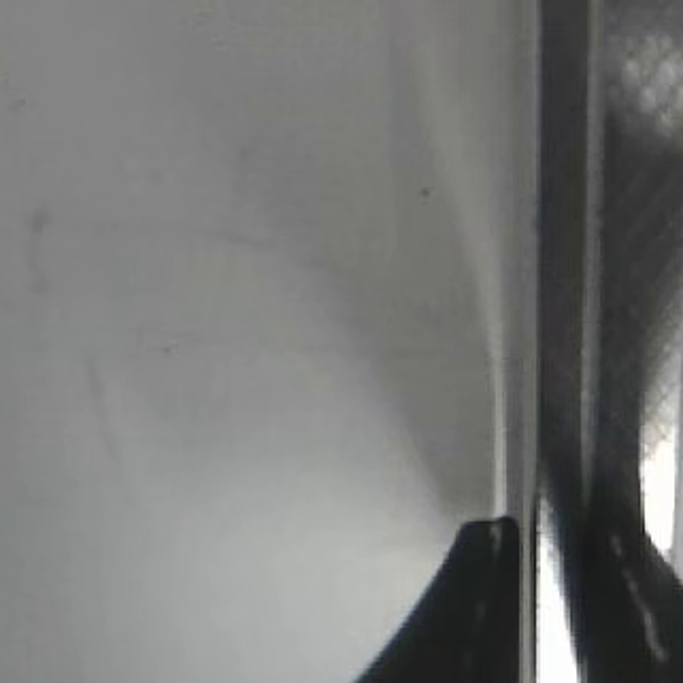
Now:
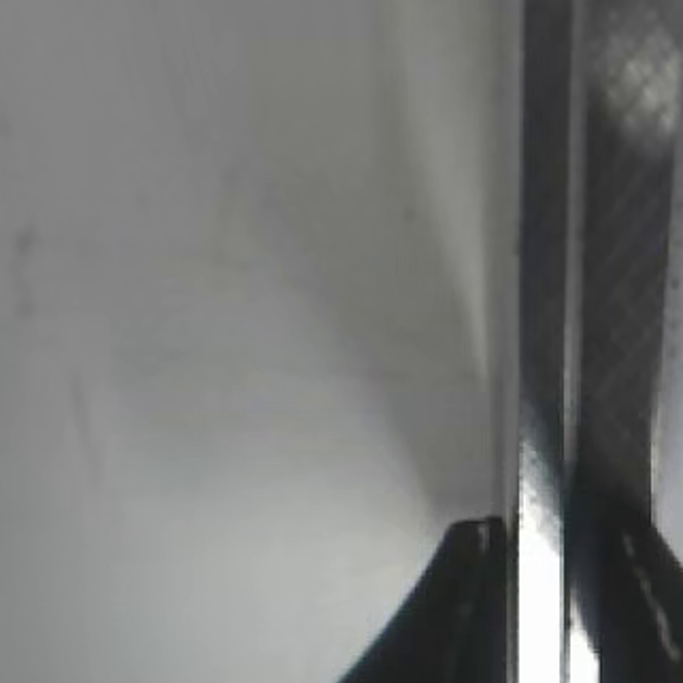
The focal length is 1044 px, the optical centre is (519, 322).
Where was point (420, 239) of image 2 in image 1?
[431, 220]
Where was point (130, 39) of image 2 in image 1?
[142, 19]
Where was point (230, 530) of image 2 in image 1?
[244, 512]
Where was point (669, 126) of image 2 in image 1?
[681, 104]
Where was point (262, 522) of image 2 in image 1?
[275, 503]
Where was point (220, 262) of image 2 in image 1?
[232, 243]
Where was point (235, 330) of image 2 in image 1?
[247, 312]
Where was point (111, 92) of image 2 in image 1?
[124, 72]
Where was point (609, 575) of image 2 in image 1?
on the gripper
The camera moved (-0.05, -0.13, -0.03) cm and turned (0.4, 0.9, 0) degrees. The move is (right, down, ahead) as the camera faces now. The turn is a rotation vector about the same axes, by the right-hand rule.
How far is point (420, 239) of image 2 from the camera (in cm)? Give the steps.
Match in image 1: (431, 220)
Lens distortion: small
With the camera's turn undone = (431, 220) rotated by (-0.4, -0.9, 0) degrees = (415, 227)
Disparity in y = 227 − 239 = -12 px
Pixels from centre = 227 − 322 = -95 px
Depth = (focal length × move down − pixels from centre × move ahead) / disparity = (1044 × (-0.13) − (-95) × (-0.03)) / (-12) = (-135.72 − 2.85) / (-12) = -138.57 / (-12) = 11.5 cm
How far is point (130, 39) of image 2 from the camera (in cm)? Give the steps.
Match in image 1: (142, 19)
Lens distortion: small
With the camera's turn undone = (142, 19) rotated by (-0.4, -0.9, 0) degrees = (124, 25)
Disparity in y = 25 − 39 = -14 px
Pixels from centre = 25 − 322 = -297 px
Depth = (focal length × move down − pixels from centre × move ahead) / disparity = (1044 × (-0.13) − (-297) × (-0.03)) / (-14) = (-135.72 − 8.91) / (-14) = -144.63 / (-14) = 10.3 cm
